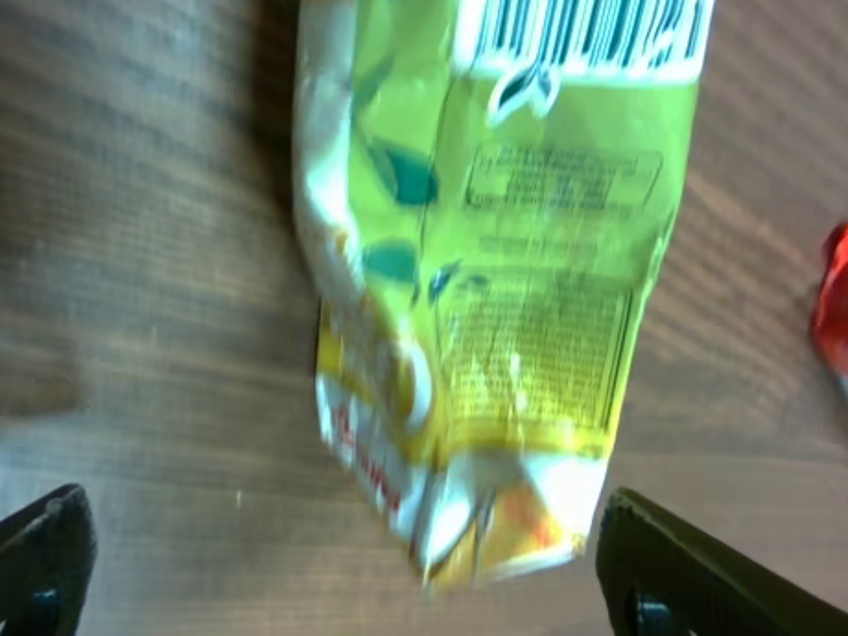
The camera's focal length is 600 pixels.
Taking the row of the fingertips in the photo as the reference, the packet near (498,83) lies above it.
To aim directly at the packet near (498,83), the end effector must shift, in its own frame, up.
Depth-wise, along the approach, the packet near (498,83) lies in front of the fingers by 0.015 m.
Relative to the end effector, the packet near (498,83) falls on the right.
